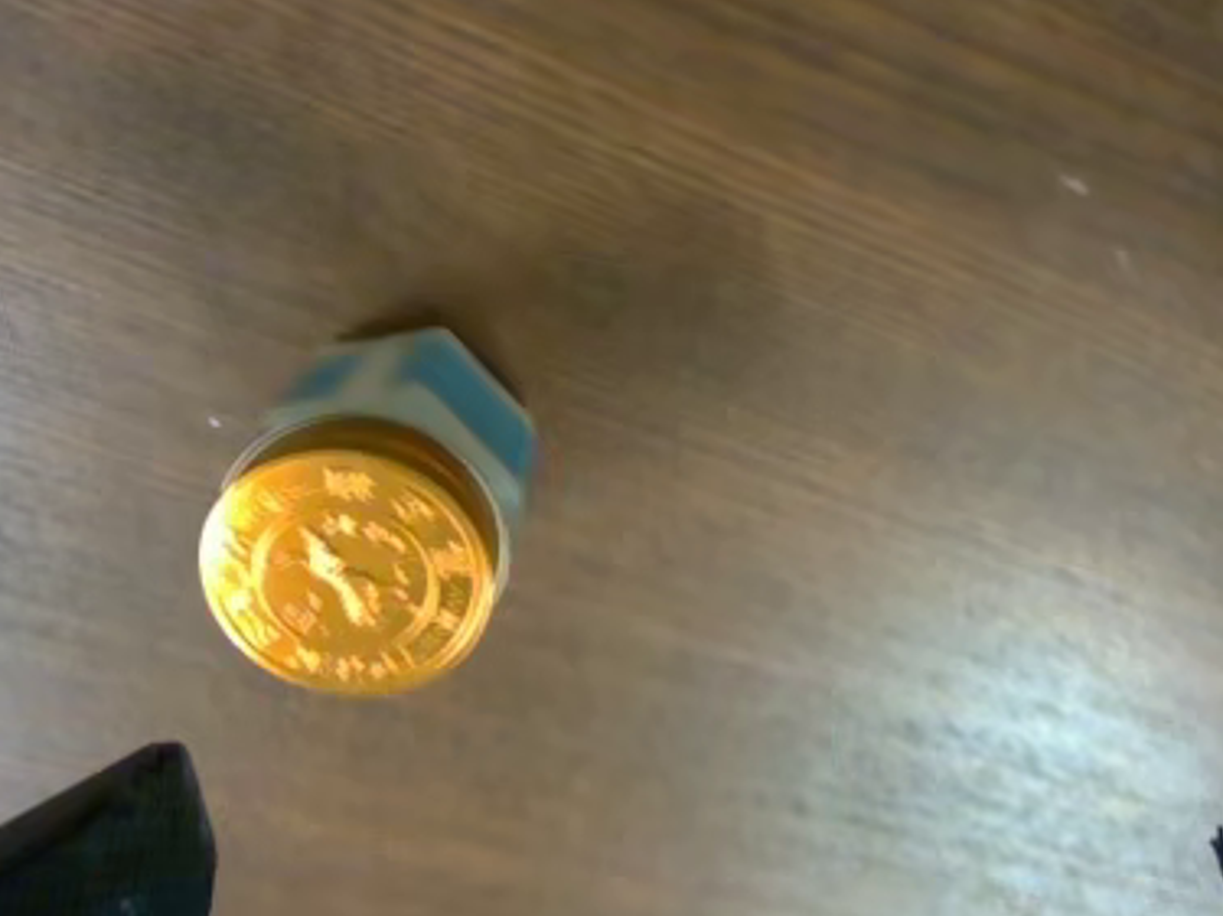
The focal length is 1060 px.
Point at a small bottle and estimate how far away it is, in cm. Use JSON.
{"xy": [353, 546], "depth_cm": 13.9}
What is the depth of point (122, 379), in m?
0.181
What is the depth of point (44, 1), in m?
0.158
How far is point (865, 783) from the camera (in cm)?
23.1
